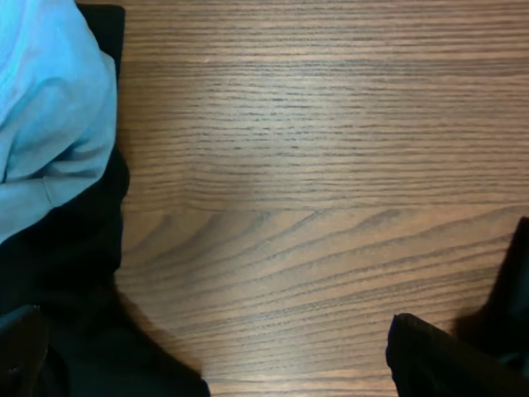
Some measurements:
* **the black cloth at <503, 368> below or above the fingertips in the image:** Below
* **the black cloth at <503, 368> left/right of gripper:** Right
